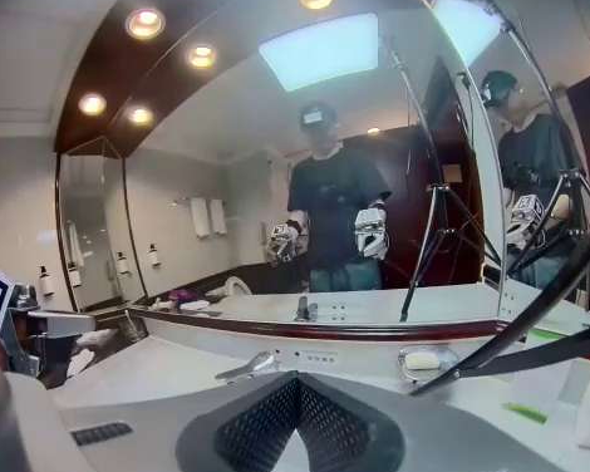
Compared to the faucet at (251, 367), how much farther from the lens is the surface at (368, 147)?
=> 1.25 metres
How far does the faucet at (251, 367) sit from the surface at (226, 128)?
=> 1.99 metres
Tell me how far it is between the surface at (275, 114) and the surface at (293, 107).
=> 0.17 metres
